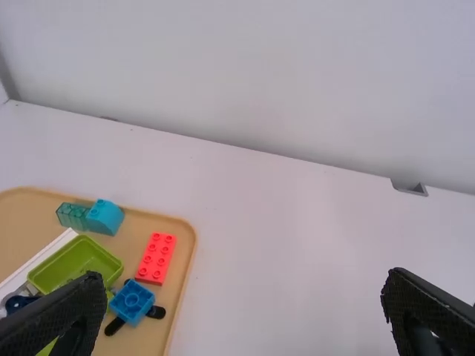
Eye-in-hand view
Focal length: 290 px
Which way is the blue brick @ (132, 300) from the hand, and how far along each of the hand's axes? 0.114 meters to the left, 0.166 meters down and 0.139 meters forward
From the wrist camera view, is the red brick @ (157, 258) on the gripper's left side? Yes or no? yes
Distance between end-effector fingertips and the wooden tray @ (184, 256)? 0.285 meters
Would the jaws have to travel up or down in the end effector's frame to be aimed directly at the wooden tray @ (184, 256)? down
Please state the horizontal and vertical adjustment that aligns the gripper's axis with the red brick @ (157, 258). 0.103 meters to the left and 0.162 meters down
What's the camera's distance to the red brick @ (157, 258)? 0.344 meters
